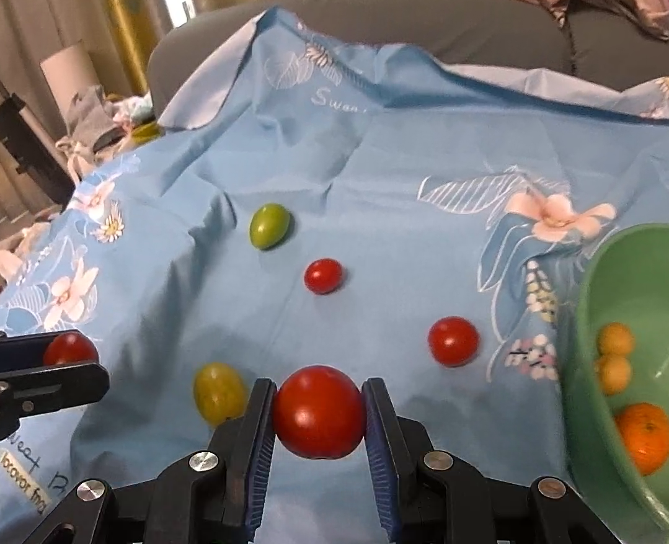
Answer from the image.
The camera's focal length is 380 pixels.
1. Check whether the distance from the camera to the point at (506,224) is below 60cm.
yes
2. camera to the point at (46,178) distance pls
around 109.2cm
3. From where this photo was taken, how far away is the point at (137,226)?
around 38.6cm
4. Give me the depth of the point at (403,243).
around 31.4cm
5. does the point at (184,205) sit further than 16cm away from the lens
yes
